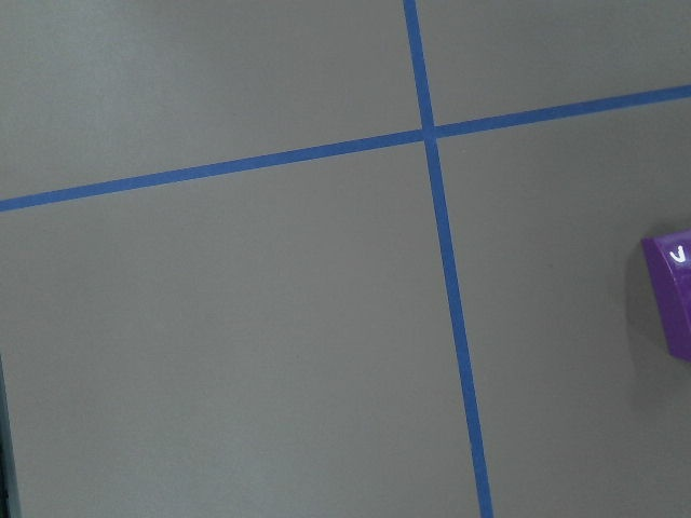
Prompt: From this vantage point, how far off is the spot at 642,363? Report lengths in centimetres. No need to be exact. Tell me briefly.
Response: That's 39 cm.

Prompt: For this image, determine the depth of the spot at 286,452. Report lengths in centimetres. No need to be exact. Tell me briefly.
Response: 42 cm or so.

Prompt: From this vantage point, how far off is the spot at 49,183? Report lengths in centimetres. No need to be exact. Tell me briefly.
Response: Around 44 cm.

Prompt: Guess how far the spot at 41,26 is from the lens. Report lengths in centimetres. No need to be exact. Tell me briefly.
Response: I'd say 44 cm.

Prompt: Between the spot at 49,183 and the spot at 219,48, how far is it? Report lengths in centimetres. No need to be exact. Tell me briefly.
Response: It comes to 19 cm.

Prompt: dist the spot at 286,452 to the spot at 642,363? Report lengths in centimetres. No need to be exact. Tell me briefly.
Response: It comes to 29 cm.

